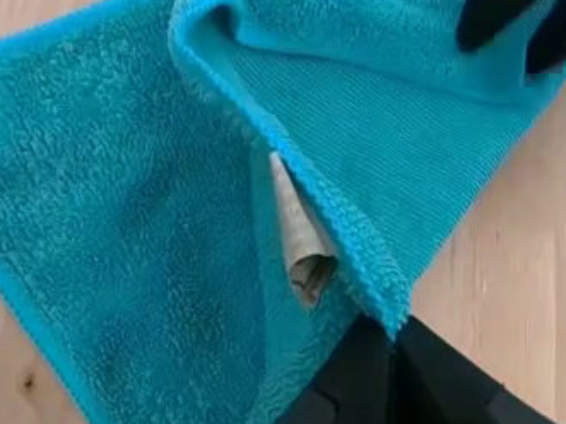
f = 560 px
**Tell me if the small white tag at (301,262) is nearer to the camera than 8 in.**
Yep.

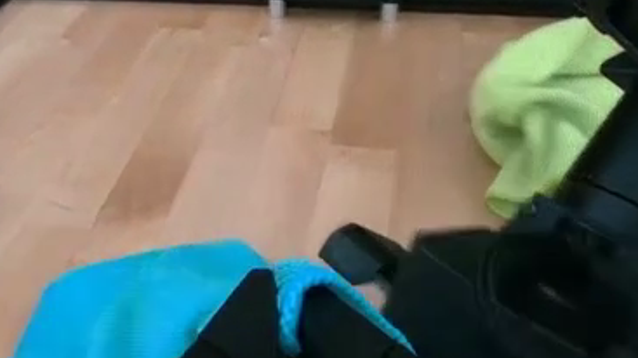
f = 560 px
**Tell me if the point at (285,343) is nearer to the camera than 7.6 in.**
Yep.

